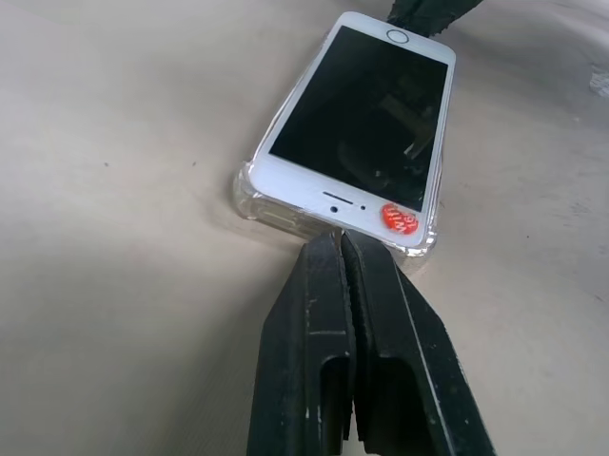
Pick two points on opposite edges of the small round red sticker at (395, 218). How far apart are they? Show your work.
True size ≈ 1.2 cm
Endpoints: (381, 211), (416, 230)
Size in the image = √((416 − 381)² + (230 − 211)²) = 40 px
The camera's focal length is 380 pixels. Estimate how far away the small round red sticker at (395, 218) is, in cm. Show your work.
Depth = focal length × true size / size in the image = 380 × 1.2 / 40 = 11.4 cm
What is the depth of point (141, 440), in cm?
7.4
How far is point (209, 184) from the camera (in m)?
0.115
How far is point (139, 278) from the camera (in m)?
0.093
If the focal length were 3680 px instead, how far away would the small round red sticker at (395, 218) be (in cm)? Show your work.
Depth = focal length × true size / size in the image = 3680 × 1.2 / 40 = 110.4 cm
